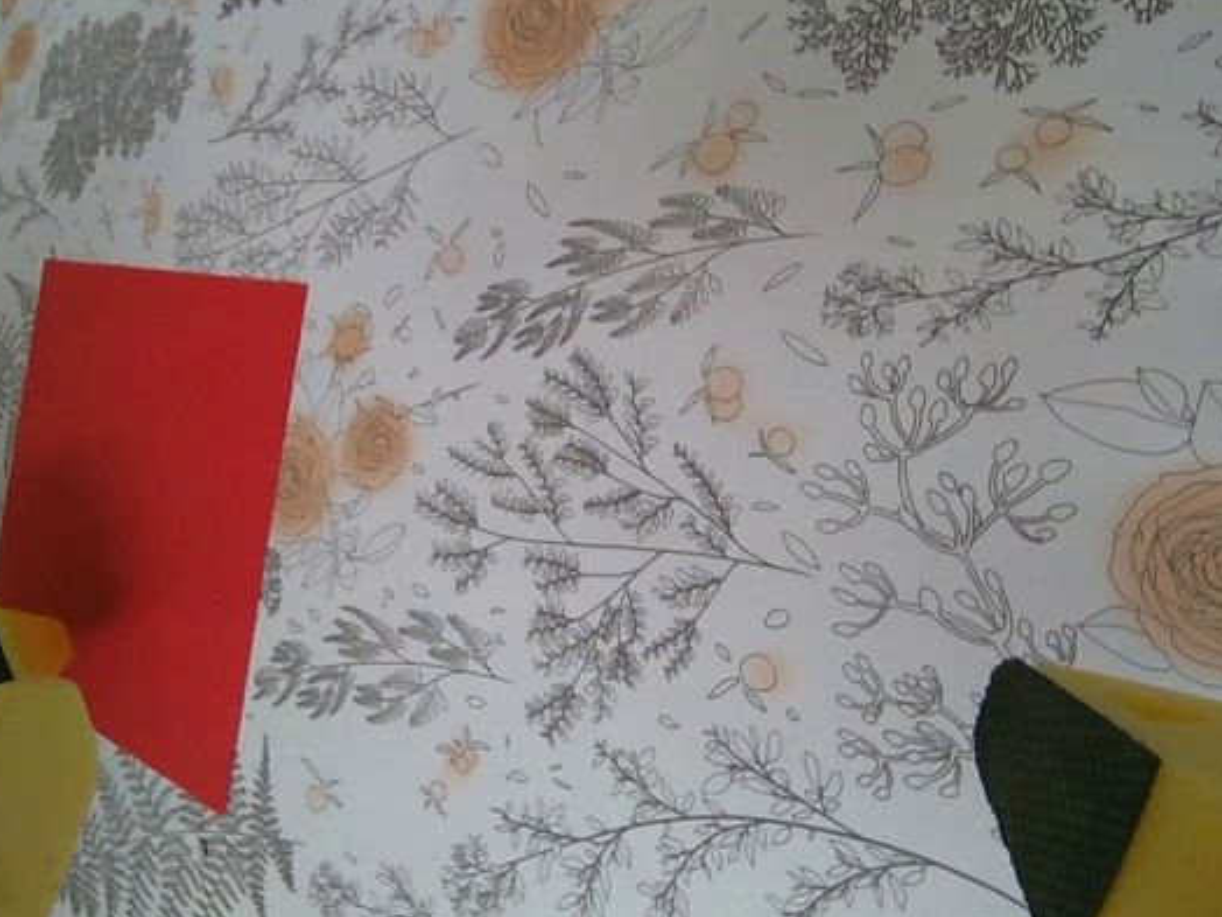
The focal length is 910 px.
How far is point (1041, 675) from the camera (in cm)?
8.4
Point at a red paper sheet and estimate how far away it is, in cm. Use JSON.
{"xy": [159, 372], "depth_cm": 36.6}
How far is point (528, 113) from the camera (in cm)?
27.3
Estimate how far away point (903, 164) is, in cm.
20.9
